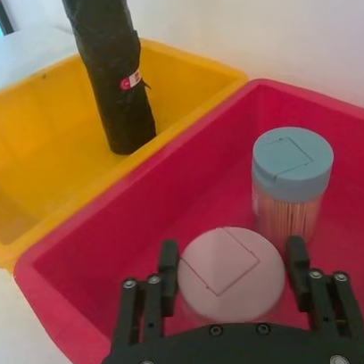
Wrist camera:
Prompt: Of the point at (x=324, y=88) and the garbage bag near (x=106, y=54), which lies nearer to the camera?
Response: Depth-wise, of the point at (x=324, y=88) and the garbage bag near (x=106, y=54), the nearer is the garbage bag near (x=106, y=54).

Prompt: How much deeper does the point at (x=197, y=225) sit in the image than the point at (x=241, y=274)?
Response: The range offset of the point at (x=197, y=225) beyond the point at (x=241, y=274) is 5.1 inches.

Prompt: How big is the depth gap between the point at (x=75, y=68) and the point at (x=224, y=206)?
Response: From the camera, the point at (x=75, y=68) is more distant than the point at (x=224, y=206) by 2.7 inches.

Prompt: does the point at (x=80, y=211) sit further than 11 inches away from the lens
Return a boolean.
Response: false

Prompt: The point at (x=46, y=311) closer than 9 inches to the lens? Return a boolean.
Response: true

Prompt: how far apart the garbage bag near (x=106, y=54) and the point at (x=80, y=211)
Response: The distance from the garbage bag near (x=106, y=54) to the point at (x=80, y=211) is 5.1 inches.

